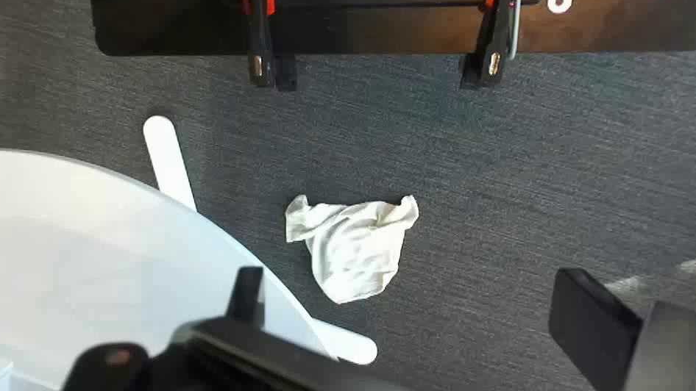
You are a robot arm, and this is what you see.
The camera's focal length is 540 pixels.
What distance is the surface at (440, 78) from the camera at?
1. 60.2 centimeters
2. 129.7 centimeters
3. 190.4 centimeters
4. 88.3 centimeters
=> 2.
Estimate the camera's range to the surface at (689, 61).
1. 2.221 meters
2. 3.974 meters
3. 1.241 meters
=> 3.
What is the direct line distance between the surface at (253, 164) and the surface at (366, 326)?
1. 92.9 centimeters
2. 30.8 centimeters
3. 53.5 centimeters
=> 3.
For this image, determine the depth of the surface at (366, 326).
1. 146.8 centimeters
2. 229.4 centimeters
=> 1.
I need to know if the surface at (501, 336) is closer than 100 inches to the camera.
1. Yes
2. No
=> 1.
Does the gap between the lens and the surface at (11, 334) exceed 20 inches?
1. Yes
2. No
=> 1.
